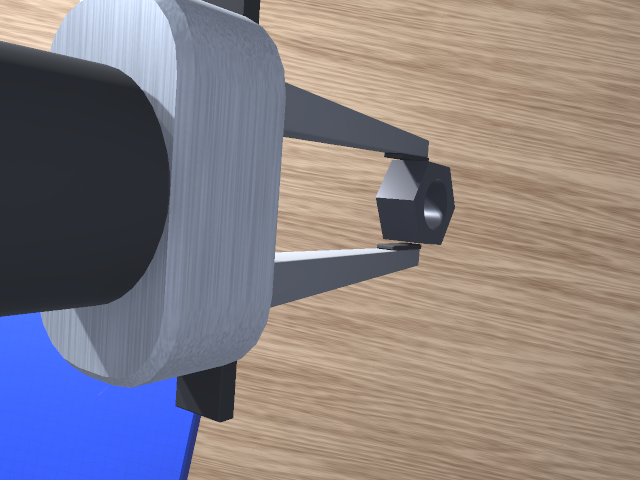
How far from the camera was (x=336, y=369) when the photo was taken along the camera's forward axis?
3.825 feet

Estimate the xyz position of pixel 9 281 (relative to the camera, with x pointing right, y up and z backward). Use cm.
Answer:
(-5.3, -0.7, -11.3)

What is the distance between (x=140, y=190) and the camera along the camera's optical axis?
127mm

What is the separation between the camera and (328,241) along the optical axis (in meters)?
1.184

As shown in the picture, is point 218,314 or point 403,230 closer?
point 218,314

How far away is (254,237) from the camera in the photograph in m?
0.155

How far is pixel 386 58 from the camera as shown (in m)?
1.210

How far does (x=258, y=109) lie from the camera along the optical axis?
0.496 feet

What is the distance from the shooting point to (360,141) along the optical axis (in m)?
0.221

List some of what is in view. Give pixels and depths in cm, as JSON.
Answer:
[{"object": "nut", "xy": [409, 200], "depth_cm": 25.3}]

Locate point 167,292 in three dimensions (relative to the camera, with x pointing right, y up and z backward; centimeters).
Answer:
(-3.1, -1.1, -13.8)

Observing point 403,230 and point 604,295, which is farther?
point 604,295

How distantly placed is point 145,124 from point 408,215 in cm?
14.4

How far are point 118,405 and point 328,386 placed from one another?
27.54 inches

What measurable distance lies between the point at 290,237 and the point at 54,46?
1.027m

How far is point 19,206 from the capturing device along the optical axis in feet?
0.354

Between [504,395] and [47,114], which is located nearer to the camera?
[47,114]
